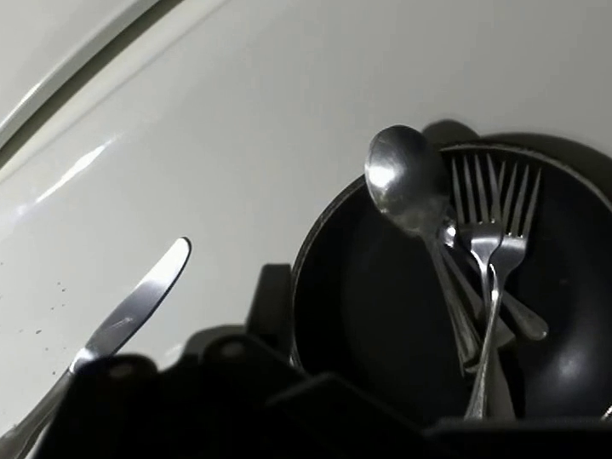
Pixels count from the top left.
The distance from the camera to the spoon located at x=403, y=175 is 12.6 inches.
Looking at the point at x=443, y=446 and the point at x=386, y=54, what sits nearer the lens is the point at x=443, y=446.
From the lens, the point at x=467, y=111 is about 13.8 inches away.
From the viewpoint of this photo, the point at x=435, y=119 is 13.9 inches away.
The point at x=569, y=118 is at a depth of 13.6 inches.
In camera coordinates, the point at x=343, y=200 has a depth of 13.0 inches.
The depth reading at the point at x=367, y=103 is 13.9 inches.
